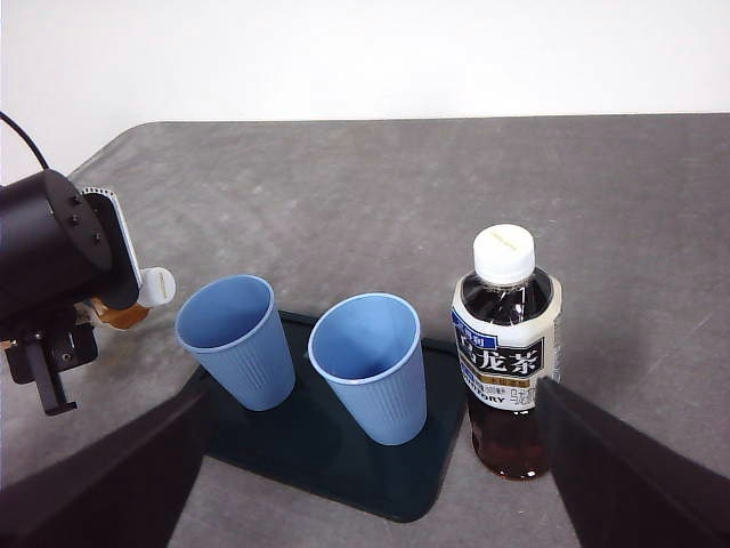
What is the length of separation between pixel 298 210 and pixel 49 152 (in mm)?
695

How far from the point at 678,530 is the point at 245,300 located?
409mm

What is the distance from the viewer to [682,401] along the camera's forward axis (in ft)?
1.292

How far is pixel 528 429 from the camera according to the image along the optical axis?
0.333 metres

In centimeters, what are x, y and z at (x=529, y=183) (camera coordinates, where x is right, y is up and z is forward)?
(18.7, 10.7, 61.9)

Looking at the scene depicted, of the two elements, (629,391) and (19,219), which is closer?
(19,219)

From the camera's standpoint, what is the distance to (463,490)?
1.251ft

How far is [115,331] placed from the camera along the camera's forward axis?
58.6 centimetres

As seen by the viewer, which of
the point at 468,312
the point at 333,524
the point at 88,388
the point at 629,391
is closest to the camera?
the point at 468,312

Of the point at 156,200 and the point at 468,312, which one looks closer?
the point at 468,312

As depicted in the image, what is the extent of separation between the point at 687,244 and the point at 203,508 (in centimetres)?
49.7

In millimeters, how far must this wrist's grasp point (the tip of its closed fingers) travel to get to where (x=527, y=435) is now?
249

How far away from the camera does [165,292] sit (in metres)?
0.398

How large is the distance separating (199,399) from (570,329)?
1.344 ft

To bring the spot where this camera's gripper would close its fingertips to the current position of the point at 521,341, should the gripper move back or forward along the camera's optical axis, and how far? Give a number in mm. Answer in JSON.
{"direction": "forward", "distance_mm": 147}

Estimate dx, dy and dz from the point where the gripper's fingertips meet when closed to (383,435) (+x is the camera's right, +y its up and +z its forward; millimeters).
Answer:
(7, -98, 277)

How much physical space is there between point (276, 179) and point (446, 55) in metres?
0.294

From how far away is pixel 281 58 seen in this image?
800mm

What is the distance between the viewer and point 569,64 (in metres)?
0.662

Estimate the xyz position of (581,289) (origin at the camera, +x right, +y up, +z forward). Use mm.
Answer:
(197, -16, 490)

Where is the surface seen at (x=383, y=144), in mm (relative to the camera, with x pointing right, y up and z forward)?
(14, 188, 757)

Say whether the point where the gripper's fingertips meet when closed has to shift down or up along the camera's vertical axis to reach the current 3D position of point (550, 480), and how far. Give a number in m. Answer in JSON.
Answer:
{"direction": "down", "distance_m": 0.121}

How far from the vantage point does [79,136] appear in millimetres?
1042

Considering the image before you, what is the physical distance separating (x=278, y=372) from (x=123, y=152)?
0.671m

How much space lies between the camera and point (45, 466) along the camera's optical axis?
474mm

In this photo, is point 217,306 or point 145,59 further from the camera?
point 145,59

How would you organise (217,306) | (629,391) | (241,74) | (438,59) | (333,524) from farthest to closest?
1. (241,74)
2. (438,59)
3. (217,306)
4. (629,391)
5. (333,524)
